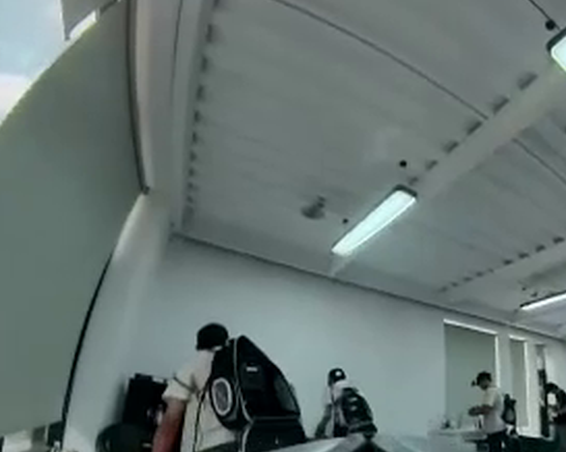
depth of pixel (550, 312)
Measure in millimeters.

3987 millimeters.

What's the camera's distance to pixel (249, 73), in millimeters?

2026 millimeters.

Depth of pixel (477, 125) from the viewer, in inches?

73.0 inches.

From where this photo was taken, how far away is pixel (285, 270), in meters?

3.962 meters.

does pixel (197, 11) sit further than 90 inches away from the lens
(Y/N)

N.

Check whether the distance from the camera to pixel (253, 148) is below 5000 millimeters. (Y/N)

Y.

